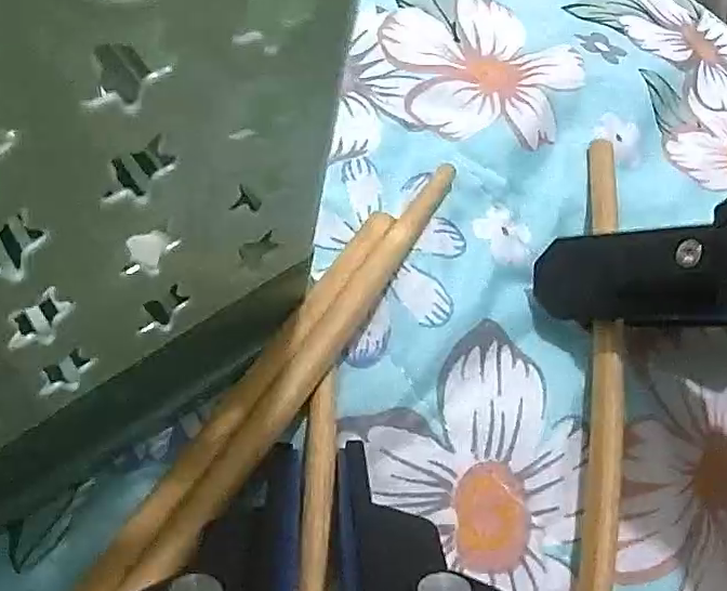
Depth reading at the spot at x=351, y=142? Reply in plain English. The spot at x=351, y=142 sits 6.6 in from the camera.
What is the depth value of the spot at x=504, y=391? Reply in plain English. Judging by eye, the spot at x=504, y=391 is 5.3 in from the camera.
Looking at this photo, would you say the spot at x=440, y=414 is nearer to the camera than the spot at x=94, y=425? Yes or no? No
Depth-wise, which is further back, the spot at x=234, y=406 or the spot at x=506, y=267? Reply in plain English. In terms of distance to the camera, between the spot at x=234, y=406 and the spot at x=506, y=267 the larger belongs to the spot at x=506, y=267.
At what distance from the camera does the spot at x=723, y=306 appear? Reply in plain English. Looking through the camera, the spot at x=723, y=306 is about 4.4 in away.
